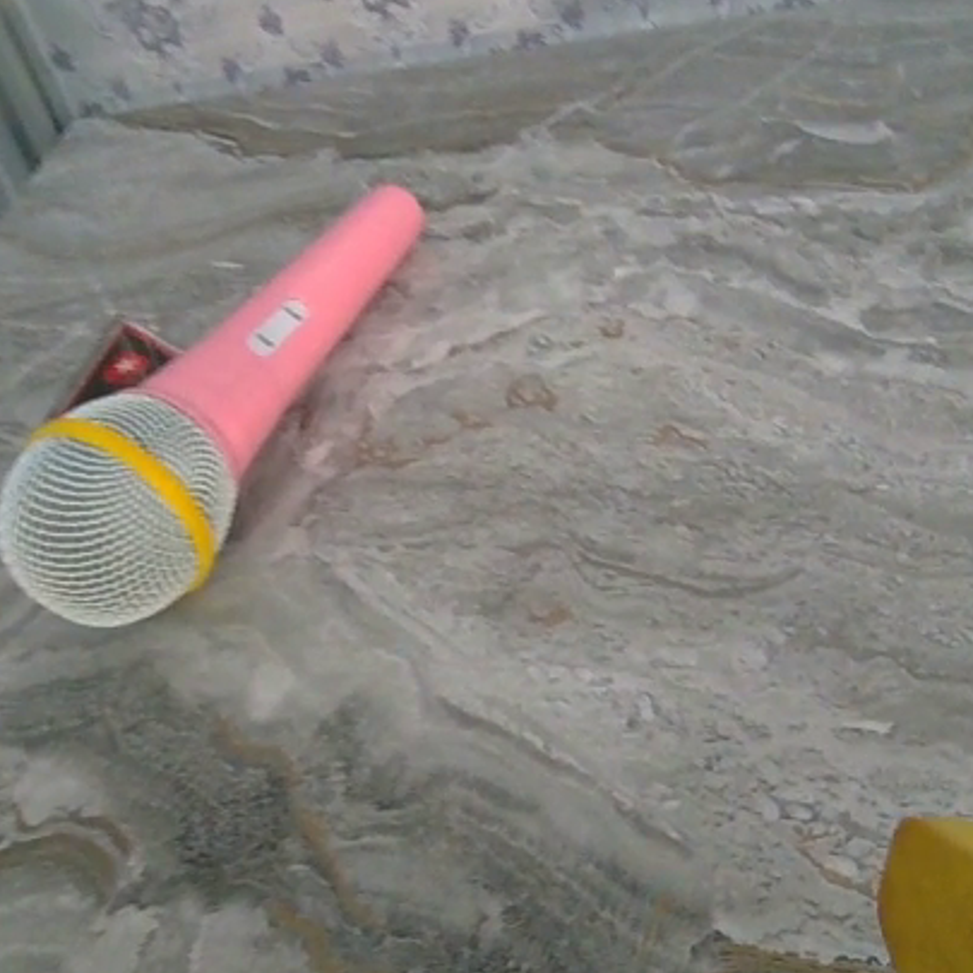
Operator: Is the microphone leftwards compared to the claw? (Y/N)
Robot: Y
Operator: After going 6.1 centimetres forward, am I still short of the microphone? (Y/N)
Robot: Y
